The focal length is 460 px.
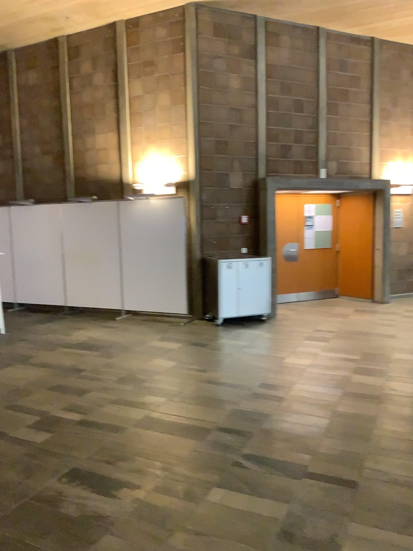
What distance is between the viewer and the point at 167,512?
7.92ft

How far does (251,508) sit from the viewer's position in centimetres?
244

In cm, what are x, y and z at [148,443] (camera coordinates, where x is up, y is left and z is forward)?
(-117, 41, 318)

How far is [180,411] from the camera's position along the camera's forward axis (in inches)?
146

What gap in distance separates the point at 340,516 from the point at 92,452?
162 cm

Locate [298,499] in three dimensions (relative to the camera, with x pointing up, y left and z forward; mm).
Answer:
(-1225, -498, 2502)

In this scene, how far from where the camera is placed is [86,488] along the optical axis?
2.65m

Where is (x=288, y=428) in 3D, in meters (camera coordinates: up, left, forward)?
(-1.13, -0.59, 3.37)

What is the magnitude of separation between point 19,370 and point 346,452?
3.47 meters

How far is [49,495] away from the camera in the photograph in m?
2.60

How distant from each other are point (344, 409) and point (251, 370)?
122cm

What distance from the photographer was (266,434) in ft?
10.7

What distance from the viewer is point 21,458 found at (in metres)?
3.02

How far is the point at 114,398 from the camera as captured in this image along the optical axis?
13.2ft

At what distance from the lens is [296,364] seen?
16.0 ft
